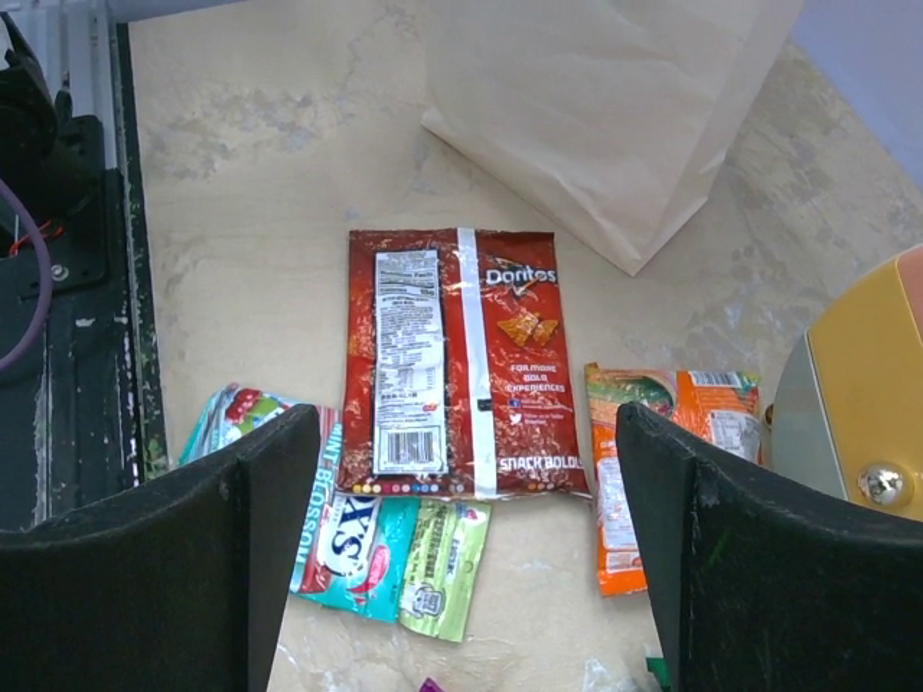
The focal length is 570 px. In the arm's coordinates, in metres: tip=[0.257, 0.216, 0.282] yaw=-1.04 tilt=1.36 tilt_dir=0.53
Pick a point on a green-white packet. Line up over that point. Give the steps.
Green-white packet: pixel (450, 534)
Spot straight below the gripper: (466, 548)
Gap right in the picture ~ -0.011 m
Gap up in the picture ~ 0.010 m
Picture right, in the arm's axes = (cos(yaw), sin(yaw)) = (cos(-1.04), sin(-1.04)) = (0.506, -0.862)
Picture up, in the arm's axes = (-sin(yaw), cos(yaw)) = (0.862, 0.506)
Move = gap right * picture right + gap up * picture up = -0.011 * (0.506, -0.862) + 0.010 * (0.862, 0.506) = (0.003, 0.015) m
New position = tip + move = (0.257, 0.216) + (0.003, 0.015) = (0.260, 0.231) m
Length of the move = sqrt(0.003**2 + 0.015**2) = 0.015 m
Lined up before the move (within 0.02 m)? 0.015 < 0.02, so yes
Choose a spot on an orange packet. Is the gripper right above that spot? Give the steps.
Orange packet: pixel (716, 404)
Spot straight below the gripper: (466, 548)
Gap right in the picture ~ 0.178 m
Gap up in the picture ~ 0.094 m
Picture right, in the arm's axes = (cos(yaw), sin(yaw)) = (cos(-1.04), sin(-1.04)) = (0.506, -0.862)
Picture up, in the arm's axes = (-sin(yaw), cos(yaw)) = (0.862, 0.506)
Move = gap right * picture right + gap up * picture up = 0.178 * (0.506, -0.862) + 0.094 * (0.862, 0.506) = (0.171, -0.106) m
New position = tip + move = (0.257, 0.216) + (0.171, -0.106) = (0.428, 0.110) m
Length of the move = sqrt(0.171**2 + (-0.106)**2) = 0.201 m
Lined up (within 0.02 m)? 0.201 >= 0.02, so no
